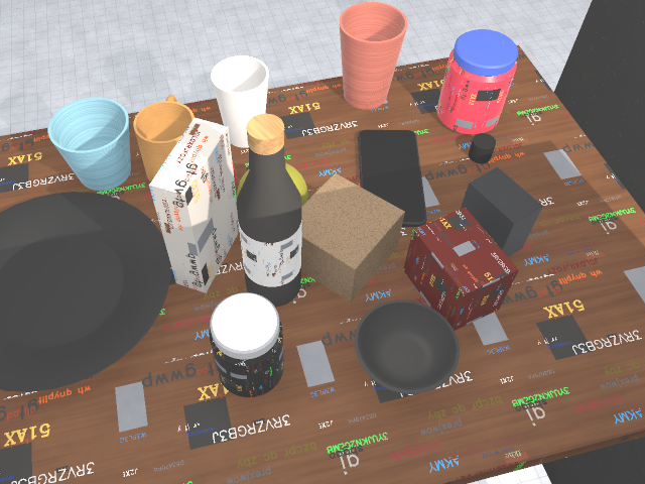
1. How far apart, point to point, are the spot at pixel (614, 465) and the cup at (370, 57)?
32.5 inches.
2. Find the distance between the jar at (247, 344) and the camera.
21.4 inches.
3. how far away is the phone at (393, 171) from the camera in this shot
30.9 inches.
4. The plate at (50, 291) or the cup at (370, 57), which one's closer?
The plate.
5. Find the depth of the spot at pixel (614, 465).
44.6 inches.
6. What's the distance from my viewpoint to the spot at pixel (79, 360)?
24.4 inches.
